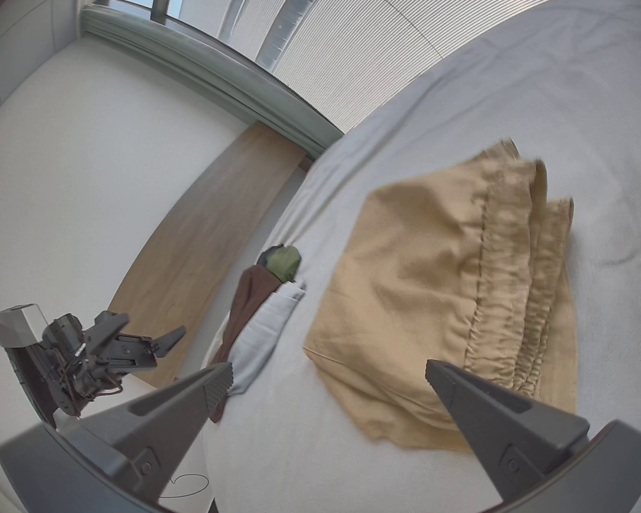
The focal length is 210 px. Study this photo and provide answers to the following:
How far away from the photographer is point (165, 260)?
791 millimetres

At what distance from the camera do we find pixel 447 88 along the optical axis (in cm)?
34.6

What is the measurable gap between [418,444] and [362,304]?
0.12 metres

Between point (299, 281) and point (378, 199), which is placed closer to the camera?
point (378, 199)

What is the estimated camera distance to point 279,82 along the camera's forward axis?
1.00 metres

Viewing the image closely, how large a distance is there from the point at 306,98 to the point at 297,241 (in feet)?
3.24

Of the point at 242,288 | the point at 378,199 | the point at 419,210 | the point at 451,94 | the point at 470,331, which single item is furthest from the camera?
the point at 242,288

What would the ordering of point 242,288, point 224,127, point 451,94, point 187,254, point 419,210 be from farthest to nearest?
1. point 224,127
2. point 187,254
3. point 242,288
4. point 451,94
5. point 419,210

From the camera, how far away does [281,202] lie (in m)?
1.15

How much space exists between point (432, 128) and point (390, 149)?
0.361 feet

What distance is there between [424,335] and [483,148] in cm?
22.4

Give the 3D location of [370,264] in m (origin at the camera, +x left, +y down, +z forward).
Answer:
(-0.054, 0.008, 0.221)

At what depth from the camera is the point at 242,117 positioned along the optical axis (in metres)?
1.16

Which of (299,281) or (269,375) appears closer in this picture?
(269,375)

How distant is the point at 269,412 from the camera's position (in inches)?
10.22

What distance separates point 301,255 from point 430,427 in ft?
1.44

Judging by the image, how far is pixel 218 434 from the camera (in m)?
0.34

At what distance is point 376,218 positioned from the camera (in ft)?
0.85

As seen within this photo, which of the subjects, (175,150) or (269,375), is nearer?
(269,375)

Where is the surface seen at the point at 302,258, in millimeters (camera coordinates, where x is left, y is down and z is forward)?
(42, 5, 490)

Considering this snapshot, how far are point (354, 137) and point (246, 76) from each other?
29.04 inches

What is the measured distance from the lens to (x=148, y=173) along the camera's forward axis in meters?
0.85

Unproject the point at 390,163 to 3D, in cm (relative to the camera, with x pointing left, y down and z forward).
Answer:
(-13.4, -18.2, 37.3)
